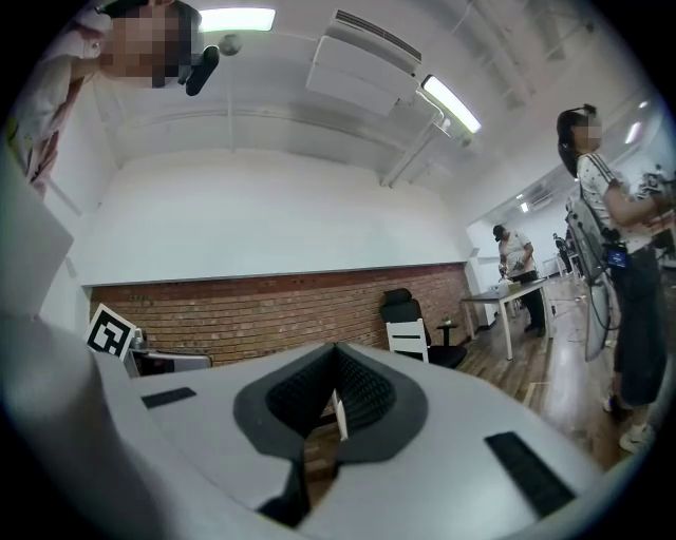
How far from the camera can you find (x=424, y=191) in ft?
8.95

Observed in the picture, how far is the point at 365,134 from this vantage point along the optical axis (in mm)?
1745

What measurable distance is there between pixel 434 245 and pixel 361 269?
4.736 feet

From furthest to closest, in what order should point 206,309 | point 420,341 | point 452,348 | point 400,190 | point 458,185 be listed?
1. point 458,185
2. point 400,190
3. point 452,348
4. point 206,309
5. point 420,341

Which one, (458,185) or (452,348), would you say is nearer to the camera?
(452,348)

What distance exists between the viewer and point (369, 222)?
72.89 inches

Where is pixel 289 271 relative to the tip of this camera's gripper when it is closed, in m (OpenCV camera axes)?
(-0.413, -0.028, 1.214)

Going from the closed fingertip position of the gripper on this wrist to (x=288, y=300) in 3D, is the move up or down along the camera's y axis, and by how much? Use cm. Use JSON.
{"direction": "down", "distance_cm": 22.7}

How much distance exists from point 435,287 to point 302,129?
277.2 centimetres

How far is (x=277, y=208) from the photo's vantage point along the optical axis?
1.45 meters

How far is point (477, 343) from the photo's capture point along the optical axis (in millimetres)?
1871

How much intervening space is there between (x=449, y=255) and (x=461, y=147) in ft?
6.43

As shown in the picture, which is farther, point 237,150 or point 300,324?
point 237,150

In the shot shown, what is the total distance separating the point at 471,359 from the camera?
1521mm

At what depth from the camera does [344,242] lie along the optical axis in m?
1.62

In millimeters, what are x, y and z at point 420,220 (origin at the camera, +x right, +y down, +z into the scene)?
(1294, -759, 2308)

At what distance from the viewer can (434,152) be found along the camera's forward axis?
6.507 ft

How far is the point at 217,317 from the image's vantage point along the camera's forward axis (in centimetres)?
108.5

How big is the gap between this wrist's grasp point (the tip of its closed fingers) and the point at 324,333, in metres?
1.40

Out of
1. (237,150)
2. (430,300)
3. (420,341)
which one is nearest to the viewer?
(420,341)

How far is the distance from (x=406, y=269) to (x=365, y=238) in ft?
2.43

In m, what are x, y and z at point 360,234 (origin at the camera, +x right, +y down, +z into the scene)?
(0.239, -0.380, 1.738)

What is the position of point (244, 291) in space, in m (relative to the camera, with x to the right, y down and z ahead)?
(-0.814, 0.198, 1.243)

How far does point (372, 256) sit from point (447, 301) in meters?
1.55

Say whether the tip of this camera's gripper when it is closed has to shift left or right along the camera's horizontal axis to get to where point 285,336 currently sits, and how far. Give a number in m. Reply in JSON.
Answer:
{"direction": "left", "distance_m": 0.447}

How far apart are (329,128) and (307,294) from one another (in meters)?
1.96

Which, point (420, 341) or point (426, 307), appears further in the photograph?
point (426, 307)
